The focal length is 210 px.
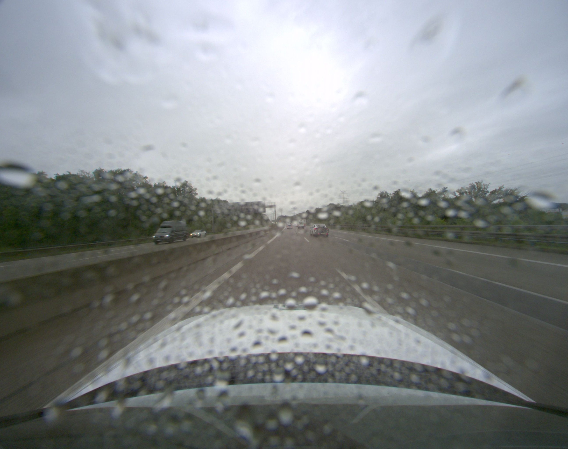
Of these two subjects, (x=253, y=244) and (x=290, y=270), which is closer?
(x=290, y=270)

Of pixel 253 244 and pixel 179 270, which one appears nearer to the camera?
pixel 179 270

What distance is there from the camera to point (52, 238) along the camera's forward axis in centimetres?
7908

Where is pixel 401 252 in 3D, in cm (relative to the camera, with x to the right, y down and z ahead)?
(570, 145, 1067)

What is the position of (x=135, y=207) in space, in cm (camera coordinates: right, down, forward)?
(-5684, -569, 7935)

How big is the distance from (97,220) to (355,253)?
87.7 metres

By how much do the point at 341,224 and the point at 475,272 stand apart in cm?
6018

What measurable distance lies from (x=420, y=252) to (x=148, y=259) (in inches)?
458

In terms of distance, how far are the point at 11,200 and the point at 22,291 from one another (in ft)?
387

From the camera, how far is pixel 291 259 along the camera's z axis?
30.8ft

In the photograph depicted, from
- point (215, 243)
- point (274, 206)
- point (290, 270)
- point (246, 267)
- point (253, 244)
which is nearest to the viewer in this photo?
point (290, 270)

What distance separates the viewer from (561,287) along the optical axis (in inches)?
187

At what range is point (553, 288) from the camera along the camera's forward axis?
4.72 metres

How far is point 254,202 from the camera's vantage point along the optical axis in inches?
2609

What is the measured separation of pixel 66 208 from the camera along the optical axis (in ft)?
251

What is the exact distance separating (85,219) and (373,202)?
298 ft

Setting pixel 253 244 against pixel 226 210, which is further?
pixel 226 210

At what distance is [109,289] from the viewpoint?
4927mm

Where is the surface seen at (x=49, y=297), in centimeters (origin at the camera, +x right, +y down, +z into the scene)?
(-420, 129, 375)

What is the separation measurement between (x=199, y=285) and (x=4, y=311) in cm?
305

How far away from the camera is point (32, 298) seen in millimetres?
3542

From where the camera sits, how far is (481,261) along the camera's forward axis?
7922 millimetres

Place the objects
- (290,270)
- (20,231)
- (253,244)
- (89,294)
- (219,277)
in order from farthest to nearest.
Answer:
(20,231) → (253,244) → (290,270) → (219,277) → (89,294)
